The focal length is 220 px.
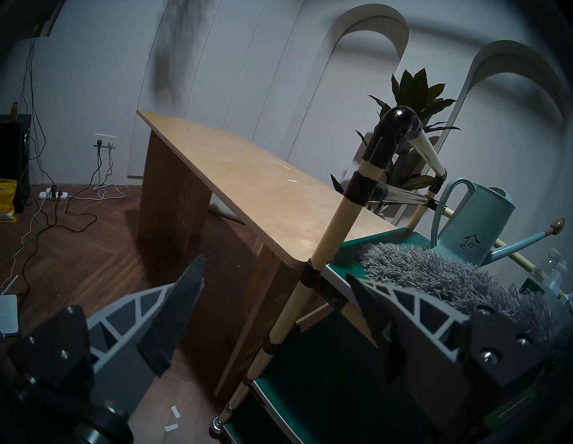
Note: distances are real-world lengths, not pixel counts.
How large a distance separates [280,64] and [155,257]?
2.171 metres

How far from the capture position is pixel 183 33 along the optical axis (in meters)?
1.408

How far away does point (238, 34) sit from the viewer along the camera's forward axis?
5.519 feet

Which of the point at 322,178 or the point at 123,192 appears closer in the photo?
the point at 123,192

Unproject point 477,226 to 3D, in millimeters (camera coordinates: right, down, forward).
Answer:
(403, 13, 391)

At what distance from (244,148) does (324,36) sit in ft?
5.392

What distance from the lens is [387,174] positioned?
4.599 feet

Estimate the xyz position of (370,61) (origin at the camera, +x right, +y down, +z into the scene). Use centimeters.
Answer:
(77.5, -138.9, 169.9)

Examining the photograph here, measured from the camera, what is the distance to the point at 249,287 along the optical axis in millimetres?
912

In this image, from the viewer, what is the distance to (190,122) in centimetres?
114.5

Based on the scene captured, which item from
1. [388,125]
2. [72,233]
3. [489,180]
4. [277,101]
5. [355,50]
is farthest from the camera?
[277,101]

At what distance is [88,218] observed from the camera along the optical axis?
4.046 ft

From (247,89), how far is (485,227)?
2.267 meters

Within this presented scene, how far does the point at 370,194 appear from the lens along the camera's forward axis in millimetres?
256

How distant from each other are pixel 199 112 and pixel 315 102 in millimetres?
1130

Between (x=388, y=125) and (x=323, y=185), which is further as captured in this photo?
(x=323, y=185)

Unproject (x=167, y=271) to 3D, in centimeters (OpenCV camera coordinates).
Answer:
(-64.2, 28.4, 117.3)

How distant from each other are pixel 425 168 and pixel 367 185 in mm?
1488

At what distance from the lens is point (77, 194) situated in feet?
4.562

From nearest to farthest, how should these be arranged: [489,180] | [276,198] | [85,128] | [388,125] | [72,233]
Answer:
1. [388,125]
2. [276,198]
3. [72,233]
4. [489,180]
5. [85,128]

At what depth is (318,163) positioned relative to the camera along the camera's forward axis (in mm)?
2115

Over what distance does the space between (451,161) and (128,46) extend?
2.423 m

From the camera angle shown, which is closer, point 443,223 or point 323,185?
point 323,185
